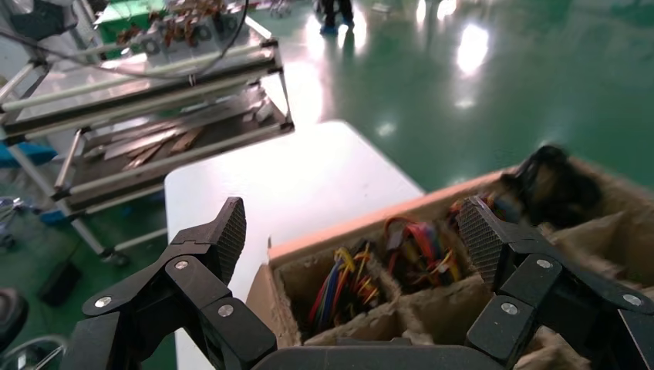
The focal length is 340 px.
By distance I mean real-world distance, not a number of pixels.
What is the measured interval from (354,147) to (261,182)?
0.285m

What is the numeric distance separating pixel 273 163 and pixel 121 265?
1.276 m

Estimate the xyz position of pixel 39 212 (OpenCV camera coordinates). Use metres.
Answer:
(-1.862, 0.154, 2.139)

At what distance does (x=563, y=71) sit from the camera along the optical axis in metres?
2.727

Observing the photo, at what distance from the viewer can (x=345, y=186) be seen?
2.792 ft

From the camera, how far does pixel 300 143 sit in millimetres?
1028

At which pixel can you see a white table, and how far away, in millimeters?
[293, 177], 905 millimeters

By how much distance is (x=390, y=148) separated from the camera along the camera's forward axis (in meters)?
2.191

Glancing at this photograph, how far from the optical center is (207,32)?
1552mm

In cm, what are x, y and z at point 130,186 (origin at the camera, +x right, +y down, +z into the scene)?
(-88.1, -1.0, 148.0)

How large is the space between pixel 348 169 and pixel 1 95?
139.1cm

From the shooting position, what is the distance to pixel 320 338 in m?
0.287

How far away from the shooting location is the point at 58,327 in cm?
149.6

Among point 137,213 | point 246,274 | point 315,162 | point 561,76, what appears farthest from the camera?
point 561,76

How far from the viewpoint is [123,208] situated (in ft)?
6.751

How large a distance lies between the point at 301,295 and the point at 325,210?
1.451 feet

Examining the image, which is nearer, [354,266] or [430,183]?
[354,266]

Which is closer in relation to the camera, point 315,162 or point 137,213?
point 315,162
